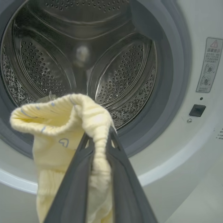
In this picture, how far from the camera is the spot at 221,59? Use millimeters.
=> 232
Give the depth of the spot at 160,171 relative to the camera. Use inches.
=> 13.6
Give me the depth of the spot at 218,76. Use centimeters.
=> 24.7
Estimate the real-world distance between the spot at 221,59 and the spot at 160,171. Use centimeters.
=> 24.4
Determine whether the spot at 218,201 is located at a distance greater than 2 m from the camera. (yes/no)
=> No.
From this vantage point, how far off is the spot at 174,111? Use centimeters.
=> 27.3
